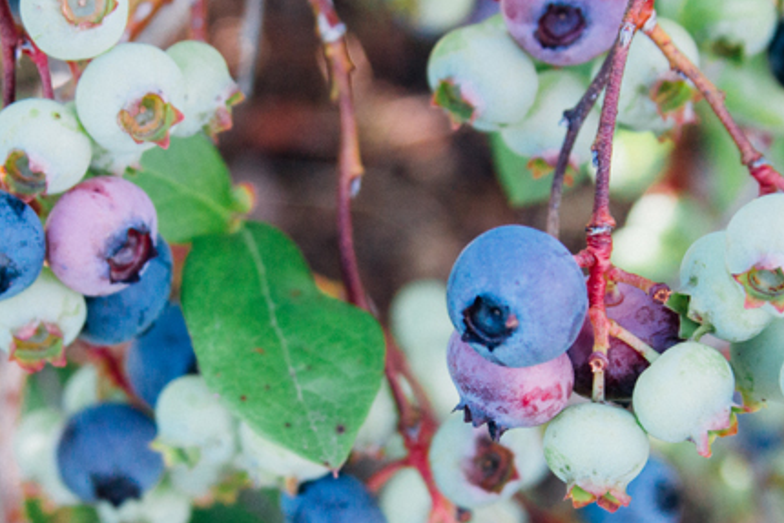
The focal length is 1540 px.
what depth is the purple blueberry at (516,296) at
(in inches) Round it. Digits only.
Answer:
5
Quick one: is the purple blueberry at (516,296) under 0.9 in wide? True or false?
Answer:
True.
